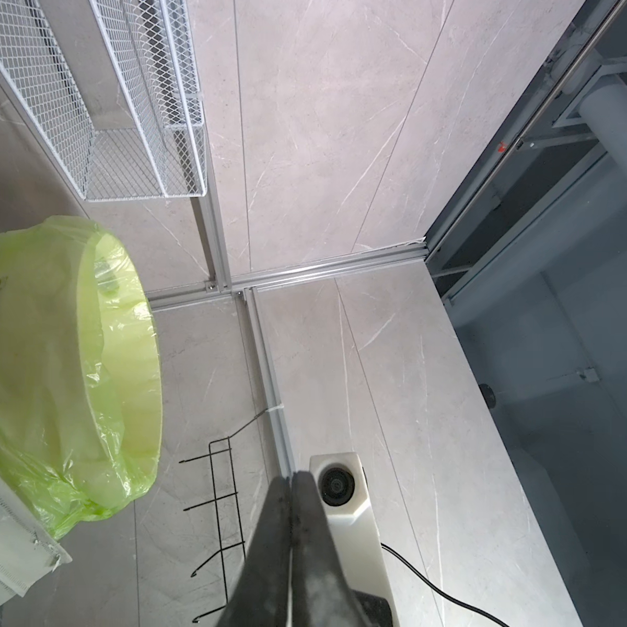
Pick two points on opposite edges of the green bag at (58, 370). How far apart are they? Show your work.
Actual size: about 25.6 cm
Edge pixels: (6, 232), (113, 513)
Apparent size = sqrt((113 - 6)^2 + (513 - 232)^2) = 301 px
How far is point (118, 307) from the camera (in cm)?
49.1
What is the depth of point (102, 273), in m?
0.438
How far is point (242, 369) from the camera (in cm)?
78.3
